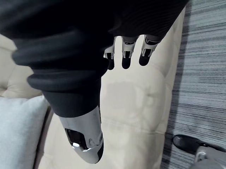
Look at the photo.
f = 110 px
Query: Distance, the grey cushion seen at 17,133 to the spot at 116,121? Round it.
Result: 14 inches
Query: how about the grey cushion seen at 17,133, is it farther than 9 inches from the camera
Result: yep
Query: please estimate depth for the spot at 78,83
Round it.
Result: 2 inches
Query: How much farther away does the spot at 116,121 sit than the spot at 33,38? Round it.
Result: 9 inches
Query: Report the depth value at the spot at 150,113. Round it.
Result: 12 inches
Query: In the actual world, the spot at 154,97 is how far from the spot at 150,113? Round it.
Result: 2 inches
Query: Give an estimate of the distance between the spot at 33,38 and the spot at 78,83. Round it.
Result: 1 inch
